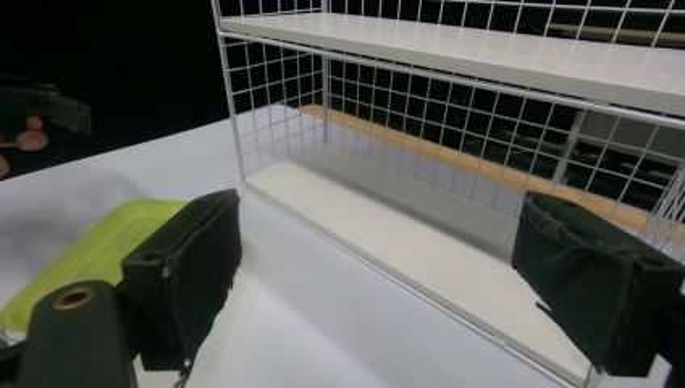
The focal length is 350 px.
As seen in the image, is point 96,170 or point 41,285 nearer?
point 41,285

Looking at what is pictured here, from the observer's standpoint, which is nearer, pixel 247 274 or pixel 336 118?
pixel 247 274

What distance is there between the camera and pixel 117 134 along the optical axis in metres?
0.709

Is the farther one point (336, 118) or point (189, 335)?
point (336, 118)

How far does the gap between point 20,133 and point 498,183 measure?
51.0 centimetres

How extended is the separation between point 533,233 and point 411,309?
23.0cm

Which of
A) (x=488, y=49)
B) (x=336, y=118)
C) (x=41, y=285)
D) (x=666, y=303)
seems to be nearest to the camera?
(x=666, y=303)

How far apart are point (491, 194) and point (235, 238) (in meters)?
0.401

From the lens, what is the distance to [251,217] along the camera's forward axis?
0.405 m

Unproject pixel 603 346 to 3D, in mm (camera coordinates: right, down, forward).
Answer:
(48, 28, 64)

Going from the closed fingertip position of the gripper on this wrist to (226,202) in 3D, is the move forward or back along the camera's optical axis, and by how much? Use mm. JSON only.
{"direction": "back", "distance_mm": 24}

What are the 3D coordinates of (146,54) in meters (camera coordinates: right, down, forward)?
(-0.392, -0.279, 0.698)

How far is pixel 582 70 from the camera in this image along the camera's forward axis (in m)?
0.205

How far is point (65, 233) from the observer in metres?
0.375

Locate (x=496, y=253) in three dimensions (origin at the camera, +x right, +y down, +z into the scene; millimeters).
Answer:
(148, 57, 335)

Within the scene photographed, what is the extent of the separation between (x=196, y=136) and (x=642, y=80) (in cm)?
57.6

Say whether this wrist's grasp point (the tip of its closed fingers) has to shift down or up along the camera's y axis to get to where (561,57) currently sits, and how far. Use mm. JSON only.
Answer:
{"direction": "up", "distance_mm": 100}

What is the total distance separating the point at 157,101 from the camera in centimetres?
74.6

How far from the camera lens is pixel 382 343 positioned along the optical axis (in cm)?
26.9

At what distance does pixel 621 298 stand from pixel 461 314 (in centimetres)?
24.1

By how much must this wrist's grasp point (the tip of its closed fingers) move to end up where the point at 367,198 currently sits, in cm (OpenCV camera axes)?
(2.1, -0.1, 30.2)

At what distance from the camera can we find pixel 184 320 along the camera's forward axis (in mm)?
68

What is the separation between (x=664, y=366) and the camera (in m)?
0.251

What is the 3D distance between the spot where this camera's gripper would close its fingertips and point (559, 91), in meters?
0.150

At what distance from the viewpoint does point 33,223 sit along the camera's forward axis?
38.8 centimetres

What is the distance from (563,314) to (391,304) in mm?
236

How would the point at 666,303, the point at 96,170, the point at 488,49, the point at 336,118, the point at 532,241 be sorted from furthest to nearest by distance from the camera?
the point at 336,118 > the point at 96,170 > the point at 488,49 > the point at 532,241 > the point at 666,303
